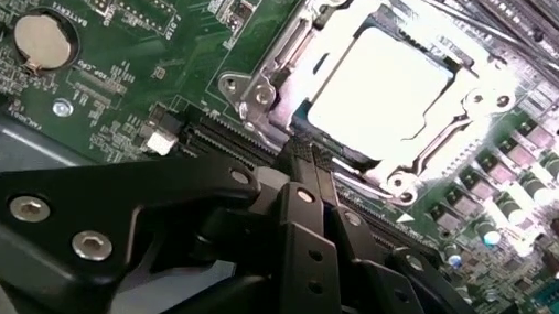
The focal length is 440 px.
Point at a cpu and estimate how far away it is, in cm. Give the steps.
Location: (385, 82)
Endpoints: (346, 144), (411, 47)
Apparent size = sqrt((411 - 346)**2 + (144 - 47)**2) = 117 px
Real size ~ 4.3 cm
Depth = focal length * real size / apparent size = 440 * 4.3 / 117 = 16.2 cm
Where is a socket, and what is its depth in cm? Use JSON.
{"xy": [267, 69], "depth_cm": 16.4}
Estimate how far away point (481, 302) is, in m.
0.238
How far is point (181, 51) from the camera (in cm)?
16.5
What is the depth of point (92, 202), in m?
0.081
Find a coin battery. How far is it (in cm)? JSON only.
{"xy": [45, 38], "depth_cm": 15.7}
